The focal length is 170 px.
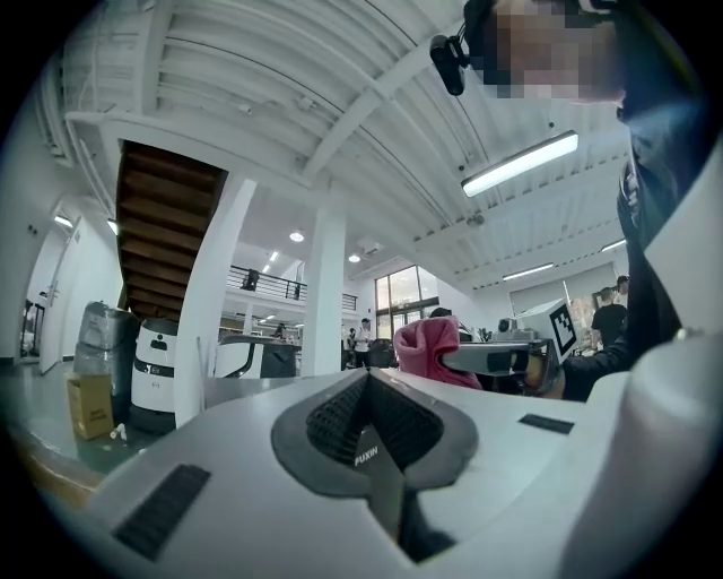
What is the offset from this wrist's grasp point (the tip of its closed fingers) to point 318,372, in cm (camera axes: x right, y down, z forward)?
(-33.4, 54.9, 96.9)

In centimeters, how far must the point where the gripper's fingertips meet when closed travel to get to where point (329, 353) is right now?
119.0

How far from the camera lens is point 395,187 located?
68.95 inches

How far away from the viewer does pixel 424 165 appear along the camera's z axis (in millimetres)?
1465

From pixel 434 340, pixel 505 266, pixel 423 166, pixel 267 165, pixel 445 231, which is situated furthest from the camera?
pixel 505 266

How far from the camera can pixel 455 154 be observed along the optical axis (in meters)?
1.288

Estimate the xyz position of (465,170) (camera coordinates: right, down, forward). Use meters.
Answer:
(1.047, -1.201, 1.429)

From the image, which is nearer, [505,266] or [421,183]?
[421,183]

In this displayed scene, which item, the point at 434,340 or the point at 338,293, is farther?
the point at 338,293

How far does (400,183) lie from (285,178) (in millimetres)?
1189

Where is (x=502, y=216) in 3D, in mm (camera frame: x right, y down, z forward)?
(1780, -897, 1786)

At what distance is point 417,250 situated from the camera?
9.026 feet

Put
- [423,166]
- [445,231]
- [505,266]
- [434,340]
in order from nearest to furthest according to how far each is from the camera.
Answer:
[434,340], [423,166], [445,231], [505,266]

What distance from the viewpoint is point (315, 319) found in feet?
3.963

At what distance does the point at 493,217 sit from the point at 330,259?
2.154 metres

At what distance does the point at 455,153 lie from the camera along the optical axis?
1.276 metres

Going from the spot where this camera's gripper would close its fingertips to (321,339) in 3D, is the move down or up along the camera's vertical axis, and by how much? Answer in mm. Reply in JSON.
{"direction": "down", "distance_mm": 337}

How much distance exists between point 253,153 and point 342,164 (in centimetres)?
83.5

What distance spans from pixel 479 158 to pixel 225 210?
2.362 m

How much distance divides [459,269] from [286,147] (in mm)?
3974

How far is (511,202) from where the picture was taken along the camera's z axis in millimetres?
1685

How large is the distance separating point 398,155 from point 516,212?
1.711 m

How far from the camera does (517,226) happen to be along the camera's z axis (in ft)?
7.009

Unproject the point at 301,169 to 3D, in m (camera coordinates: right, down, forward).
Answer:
(-0.614, -1.112, 1.390)

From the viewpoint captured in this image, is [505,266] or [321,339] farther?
[505,266]

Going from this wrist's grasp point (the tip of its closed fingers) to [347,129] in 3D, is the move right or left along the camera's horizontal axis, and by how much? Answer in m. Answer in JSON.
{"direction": "left", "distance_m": 0.144}

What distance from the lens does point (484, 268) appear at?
3.503m
